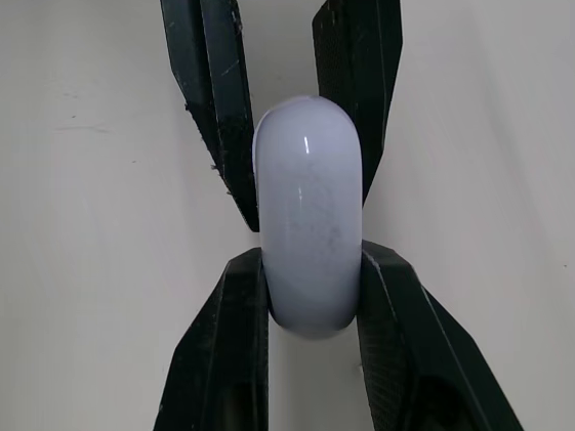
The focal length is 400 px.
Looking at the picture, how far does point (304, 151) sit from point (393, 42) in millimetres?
37

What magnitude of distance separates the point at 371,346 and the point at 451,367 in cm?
1.8

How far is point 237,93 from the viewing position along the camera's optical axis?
8.4 cm

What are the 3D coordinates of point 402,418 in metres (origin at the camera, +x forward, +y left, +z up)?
(0.064, -0.018, -0.032)

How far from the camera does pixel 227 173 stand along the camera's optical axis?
0.287ft

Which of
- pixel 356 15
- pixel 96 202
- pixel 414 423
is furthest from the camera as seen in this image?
pixel 96 202

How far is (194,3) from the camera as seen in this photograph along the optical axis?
79mm

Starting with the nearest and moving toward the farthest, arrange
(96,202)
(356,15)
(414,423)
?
(414,423), (356,15), (96,202)

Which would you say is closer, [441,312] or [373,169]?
[441,312]

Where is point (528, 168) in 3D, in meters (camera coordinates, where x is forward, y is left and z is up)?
(0.216, -0.128, 0.025)

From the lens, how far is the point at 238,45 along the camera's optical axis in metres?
0.08

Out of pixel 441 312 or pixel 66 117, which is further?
pixel 66 117

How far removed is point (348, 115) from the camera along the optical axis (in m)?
0.09

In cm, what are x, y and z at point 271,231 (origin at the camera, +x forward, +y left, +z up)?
(7.7, 0.3, -0.3)

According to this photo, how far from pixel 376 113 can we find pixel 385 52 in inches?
0.52

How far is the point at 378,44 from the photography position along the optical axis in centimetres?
8.8

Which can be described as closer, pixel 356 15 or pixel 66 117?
pixel 356 15

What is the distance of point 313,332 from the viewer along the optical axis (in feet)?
0.27

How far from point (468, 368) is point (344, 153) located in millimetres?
42

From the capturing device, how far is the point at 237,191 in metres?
0.09

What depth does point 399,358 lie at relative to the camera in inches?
2.52
